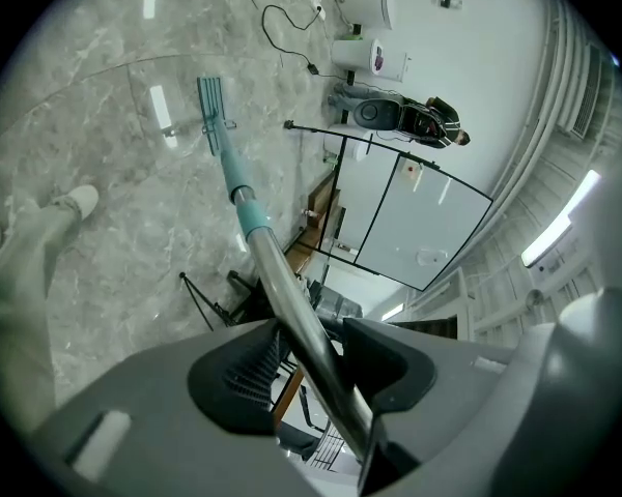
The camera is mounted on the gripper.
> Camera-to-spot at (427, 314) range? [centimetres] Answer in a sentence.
The camera is separated from the spot at (427, 314) by 248.1 cm.
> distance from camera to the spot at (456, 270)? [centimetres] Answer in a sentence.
The distance between the lens and the spot at (456, 270) is 204.9 cm.
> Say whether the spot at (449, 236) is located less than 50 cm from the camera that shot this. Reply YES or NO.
NO
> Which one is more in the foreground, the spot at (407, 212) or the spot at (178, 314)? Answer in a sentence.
Between the spot at (407, 212) and the spot at (178, 314), the lens is nearest to the spot at (178, 314).
